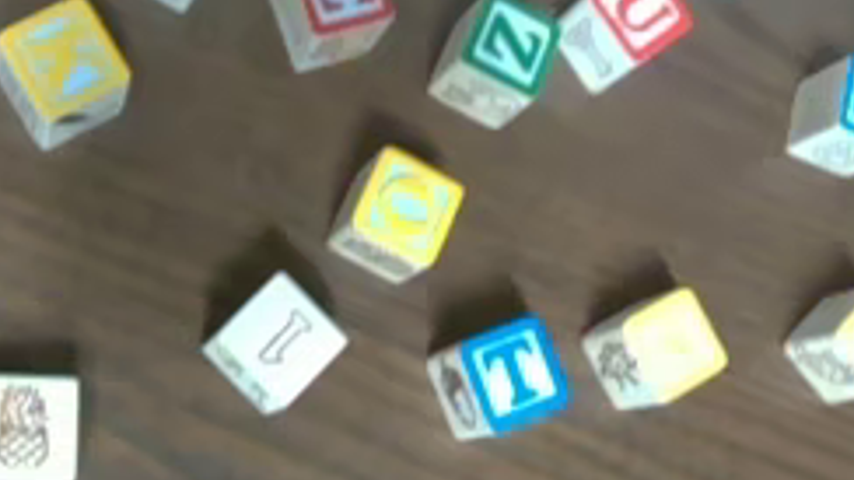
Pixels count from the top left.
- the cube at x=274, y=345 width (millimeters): 34
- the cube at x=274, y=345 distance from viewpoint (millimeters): 344
